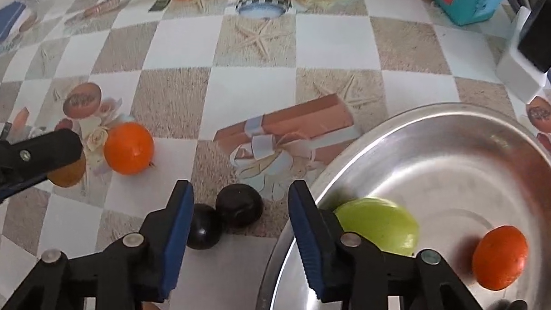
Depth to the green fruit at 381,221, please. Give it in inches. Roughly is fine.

Around 4 in.

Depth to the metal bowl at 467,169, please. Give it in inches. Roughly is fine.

Around 5 in.

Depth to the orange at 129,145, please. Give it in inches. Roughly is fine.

Around 7 in.

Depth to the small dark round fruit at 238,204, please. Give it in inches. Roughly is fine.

Around 6 in.

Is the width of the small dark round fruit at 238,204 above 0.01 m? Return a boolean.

true

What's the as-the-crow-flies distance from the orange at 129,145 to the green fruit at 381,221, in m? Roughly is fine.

roughly 0.15 m

